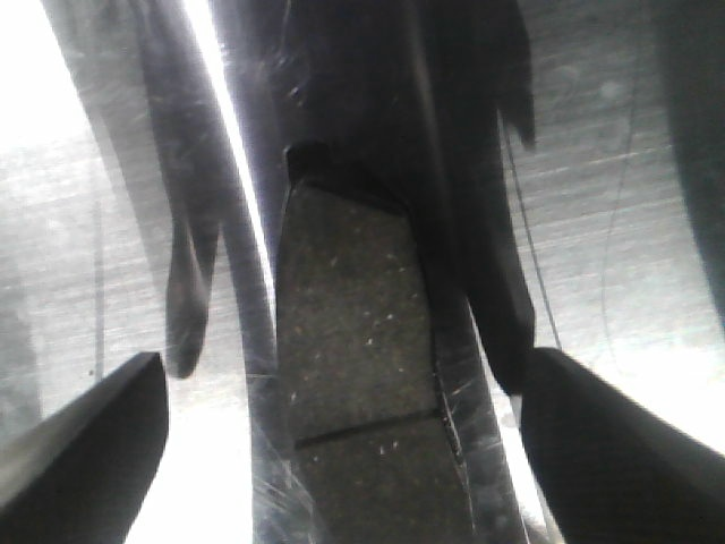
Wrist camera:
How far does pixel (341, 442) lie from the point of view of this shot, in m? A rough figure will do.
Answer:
0.12 meters
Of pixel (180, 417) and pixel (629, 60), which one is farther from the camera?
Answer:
pixel (180, 417)
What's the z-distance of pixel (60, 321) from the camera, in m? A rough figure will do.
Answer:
0.14 meters
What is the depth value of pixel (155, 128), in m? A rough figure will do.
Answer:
0.12 meters
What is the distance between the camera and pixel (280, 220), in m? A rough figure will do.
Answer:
0.13 meters
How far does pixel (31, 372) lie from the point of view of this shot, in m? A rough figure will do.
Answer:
0.14 meters
